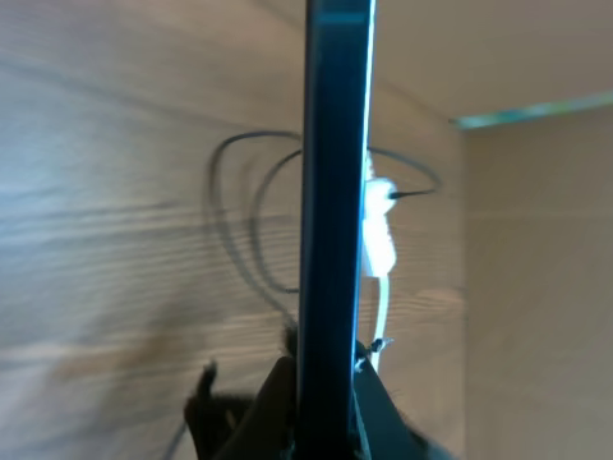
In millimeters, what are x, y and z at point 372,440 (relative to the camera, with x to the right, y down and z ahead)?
(10, 31, 61)

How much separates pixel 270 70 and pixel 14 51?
10.78 inches

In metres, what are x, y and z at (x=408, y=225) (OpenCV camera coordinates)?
(0.187, -0.008, 0.764)

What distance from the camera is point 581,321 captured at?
2.686 ft

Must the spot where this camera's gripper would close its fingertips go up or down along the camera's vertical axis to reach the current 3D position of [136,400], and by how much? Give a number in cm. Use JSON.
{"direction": "down", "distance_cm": 11.8}

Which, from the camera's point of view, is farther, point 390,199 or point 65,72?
point 390,199

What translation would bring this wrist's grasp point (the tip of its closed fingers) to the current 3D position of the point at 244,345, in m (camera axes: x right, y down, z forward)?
(-0.068, 0.096, 0.369)

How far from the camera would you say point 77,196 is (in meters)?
0.337

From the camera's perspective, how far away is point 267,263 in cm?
49.4

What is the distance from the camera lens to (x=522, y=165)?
902 millimetres

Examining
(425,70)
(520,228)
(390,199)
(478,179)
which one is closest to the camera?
(390,199)

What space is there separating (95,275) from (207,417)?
0.149 m

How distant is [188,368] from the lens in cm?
41.0

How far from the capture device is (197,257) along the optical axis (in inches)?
16.61

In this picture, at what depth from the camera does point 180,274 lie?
1.335ft

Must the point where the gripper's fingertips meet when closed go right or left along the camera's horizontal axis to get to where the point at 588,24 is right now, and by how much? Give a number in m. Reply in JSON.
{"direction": "right", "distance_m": 0.385}

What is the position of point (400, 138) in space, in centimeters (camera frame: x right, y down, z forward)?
(17.1, -16.6, 75.5)

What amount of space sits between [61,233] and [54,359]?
0.099m

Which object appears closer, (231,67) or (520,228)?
(231,67)

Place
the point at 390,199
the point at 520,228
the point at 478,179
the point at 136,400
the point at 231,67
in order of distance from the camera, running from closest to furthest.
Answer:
the point at 136,400, the point at 231,67, the point at 390,199, the point at 520,228, the point at 478,179

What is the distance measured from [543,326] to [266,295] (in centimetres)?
66.5

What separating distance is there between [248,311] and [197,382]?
9.3 centimetres

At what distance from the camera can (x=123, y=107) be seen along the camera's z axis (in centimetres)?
36.8

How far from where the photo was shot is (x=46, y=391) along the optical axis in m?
0.315

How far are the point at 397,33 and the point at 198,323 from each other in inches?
18.47

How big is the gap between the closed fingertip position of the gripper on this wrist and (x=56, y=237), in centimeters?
30.3

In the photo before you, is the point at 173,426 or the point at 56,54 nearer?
the point at 56,54
